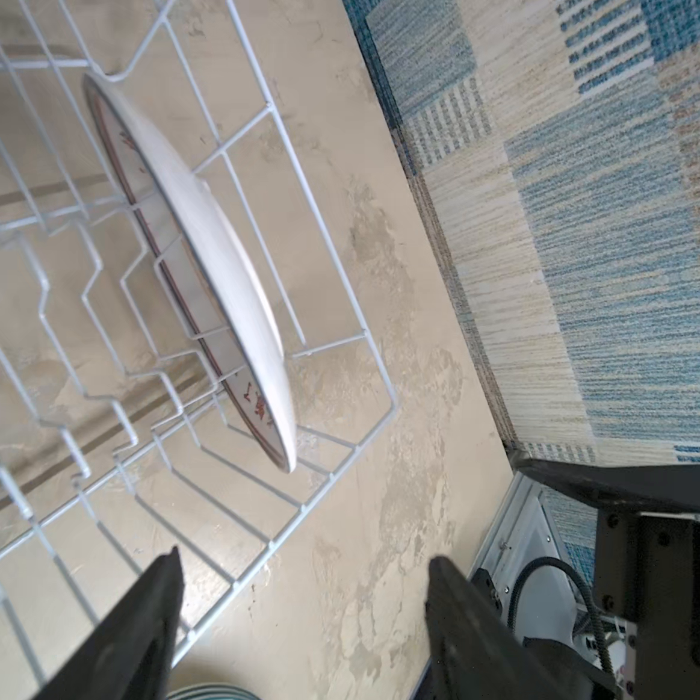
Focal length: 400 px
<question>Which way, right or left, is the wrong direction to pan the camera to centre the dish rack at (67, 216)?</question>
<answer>right</answer>
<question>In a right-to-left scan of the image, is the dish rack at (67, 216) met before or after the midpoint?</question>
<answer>after</answer>
